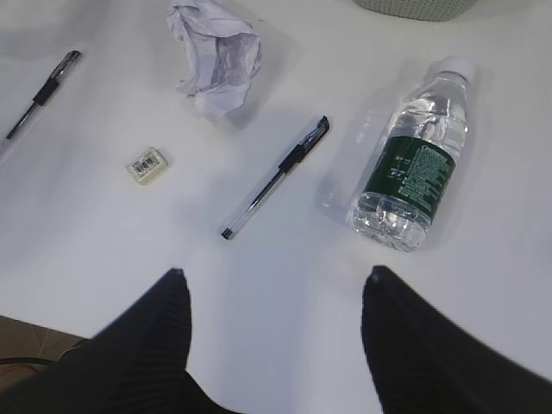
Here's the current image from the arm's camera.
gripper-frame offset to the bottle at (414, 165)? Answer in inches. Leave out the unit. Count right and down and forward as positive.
[5, 2, 8]
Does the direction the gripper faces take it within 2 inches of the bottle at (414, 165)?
No
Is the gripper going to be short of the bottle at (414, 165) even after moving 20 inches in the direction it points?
No
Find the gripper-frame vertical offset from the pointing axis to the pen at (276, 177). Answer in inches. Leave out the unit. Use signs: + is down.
3
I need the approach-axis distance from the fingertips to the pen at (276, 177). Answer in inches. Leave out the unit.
11
